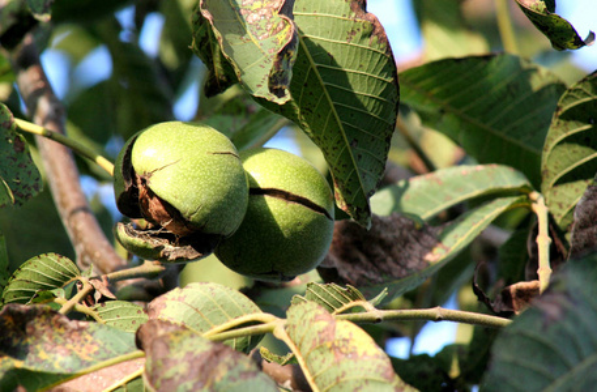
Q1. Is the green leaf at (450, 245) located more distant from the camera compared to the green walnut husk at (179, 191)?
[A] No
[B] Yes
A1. B

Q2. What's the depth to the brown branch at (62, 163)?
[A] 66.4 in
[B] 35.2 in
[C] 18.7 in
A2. C

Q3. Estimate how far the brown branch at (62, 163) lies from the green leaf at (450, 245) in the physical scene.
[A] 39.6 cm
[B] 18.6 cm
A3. B

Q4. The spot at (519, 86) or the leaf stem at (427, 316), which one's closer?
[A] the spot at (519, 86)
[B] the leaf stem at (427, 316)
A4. B

